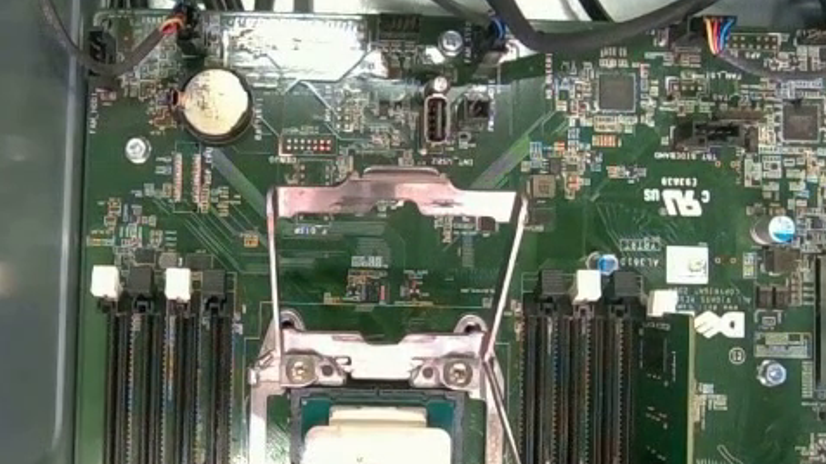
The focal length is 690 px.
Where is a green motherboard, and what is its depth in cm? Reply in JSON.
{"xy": [686, 187], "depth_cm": 21.2}
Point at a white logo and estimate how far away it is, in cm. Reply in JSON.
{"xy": [729, 326], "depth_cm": 21.0}
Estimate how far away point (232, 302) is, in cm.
20.8
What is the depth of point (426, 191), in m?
0.16
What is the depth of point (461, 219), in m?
0.21
